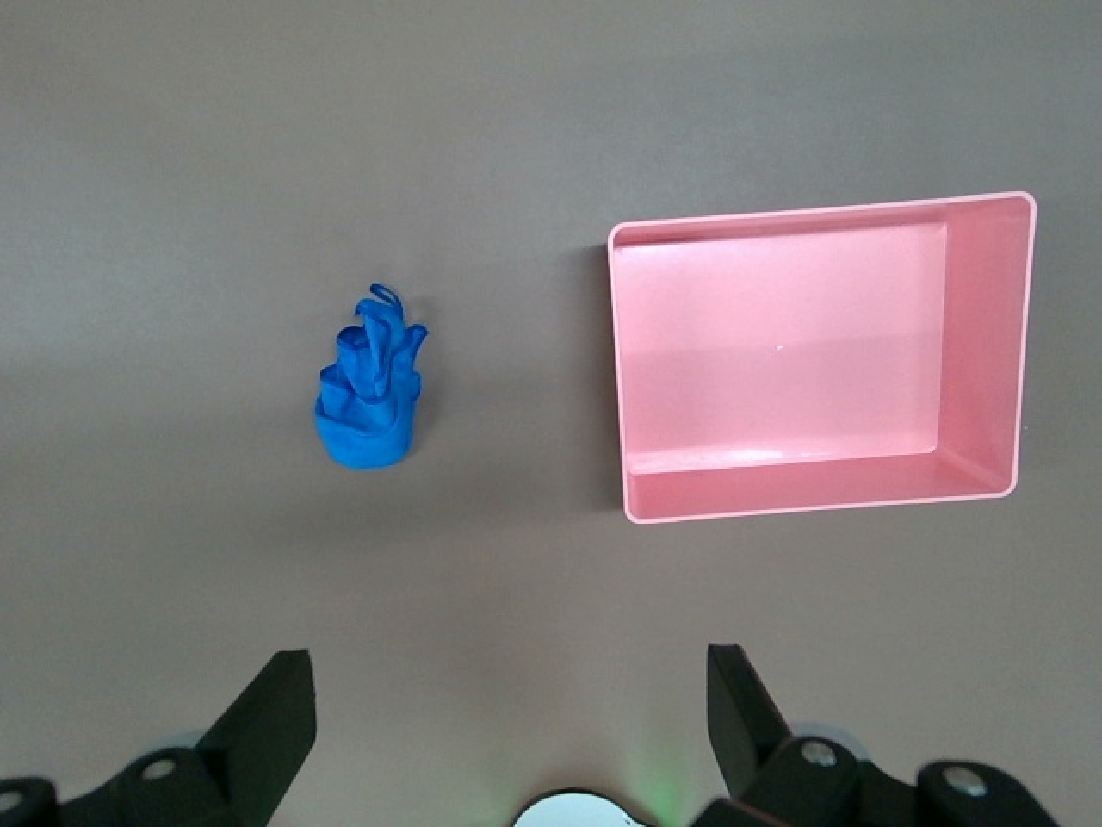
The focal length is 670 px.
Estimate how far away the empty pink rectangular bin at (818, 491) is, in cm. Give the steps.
Actual span ≈ 32.9 cm
Edges: (618, 373), (1024, 344)
Span in the image = √((1024 − 618)² + (373 − 344)²) = 407 px
Distance from the camera = focal length × actual span / span in the image = 670 × 32.9 / 407 = 54.2 cm
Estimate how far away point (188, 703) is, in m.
0.712
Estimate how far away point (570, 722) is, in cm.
70.9
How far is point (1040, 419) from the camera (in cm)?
62.7
